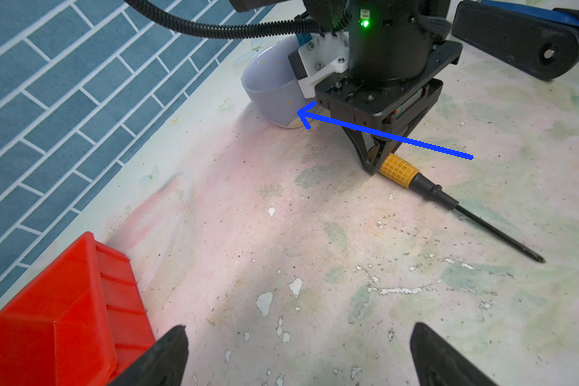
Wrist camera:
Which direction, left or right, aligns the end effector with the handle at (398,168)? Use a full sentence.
Relative to the gripper, the handle at (398,168) is on the right.

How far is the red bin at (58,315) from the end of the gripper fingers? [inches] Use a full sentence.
The gap from the gripper tips to the red bin at (58,315) is around 15.9 inches.

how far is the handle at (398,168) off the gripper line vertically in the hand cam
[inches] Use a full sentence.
Relative to where the jaws point in the wrist view, the handle at (398,168) is 0.5 inches up.

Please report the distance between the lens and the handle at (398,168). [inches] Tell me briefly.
The handle at (398,168) is at a depth of 8.7 inches.

